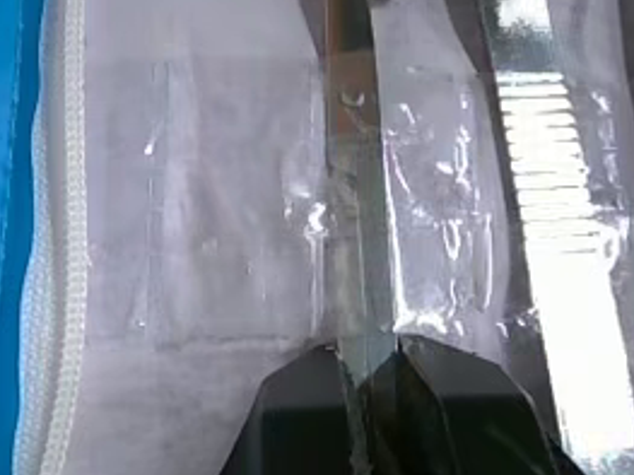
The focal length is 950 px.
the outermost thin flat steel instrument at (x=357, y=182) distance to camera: 10.8 cm
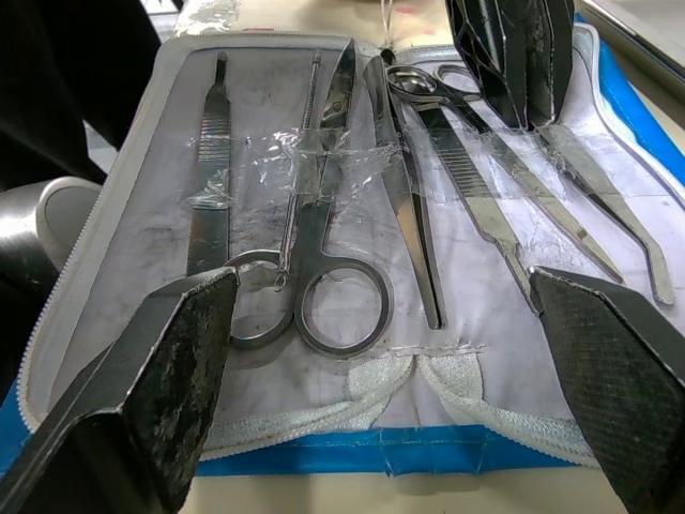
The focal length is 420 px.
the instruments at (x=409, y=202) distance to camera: 11.4 cm
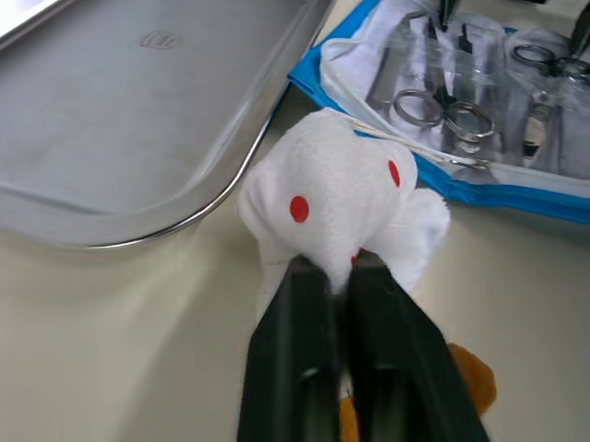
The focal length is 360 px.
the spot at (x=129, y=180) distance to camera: 16.0 cm
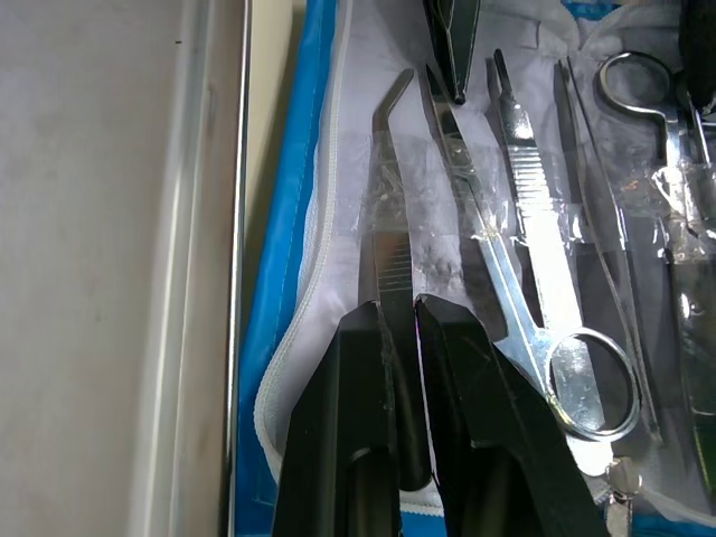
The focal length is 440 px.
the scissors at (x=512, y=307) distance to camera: 10.6 cm
